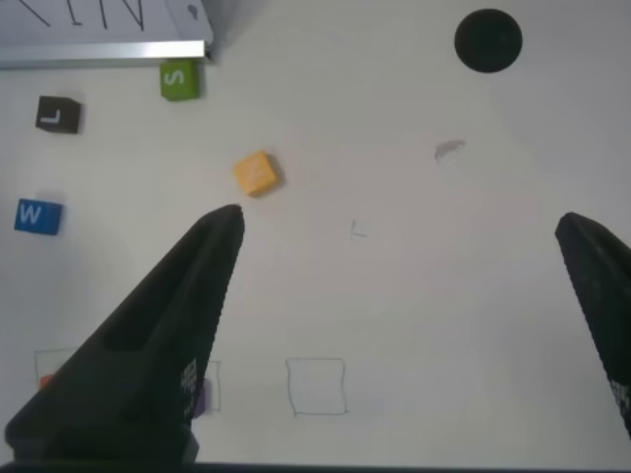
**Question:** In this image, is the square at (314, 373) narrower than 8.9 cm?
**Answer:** Yep

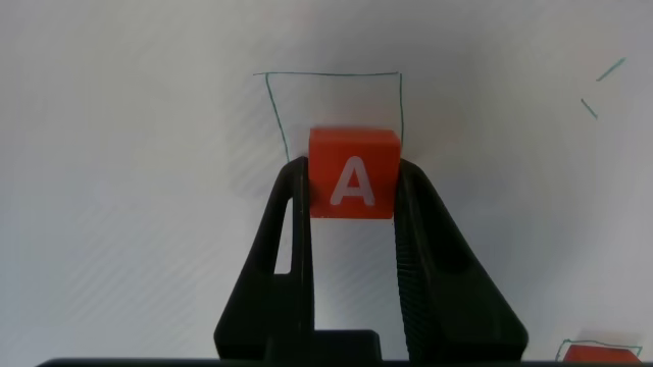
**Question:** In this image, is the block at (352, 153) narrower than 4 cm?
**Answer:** Yep

